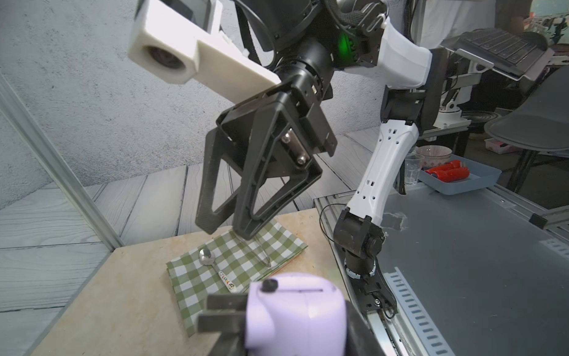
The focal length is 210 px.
Q: Can you tell how far the spoon seen at x=207, y=257 is from the camera? Report lengths in inches.
A: It's roughly 21.3 in from the lens.
Q: Who is nearer to the camera, the point at x=367, y=210 or the point at x=317, y=262?
A: Going with the point at x=367, y=210.
Q: Give the depth of the point at x=362, y=330 relative to the camera. Report lengths in inches.
A: Approximately 2.8 in.
